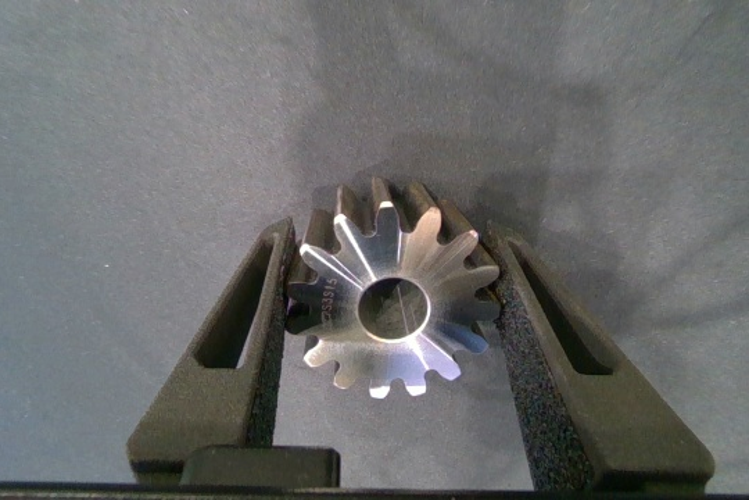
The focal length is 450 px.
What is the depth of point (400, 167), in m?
0.125
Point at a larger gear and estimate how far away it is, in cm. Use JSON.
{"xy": [394, 306], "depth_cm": 11.1}
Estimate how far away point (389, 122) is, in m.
0.121
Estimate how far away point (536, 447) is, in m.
0.084
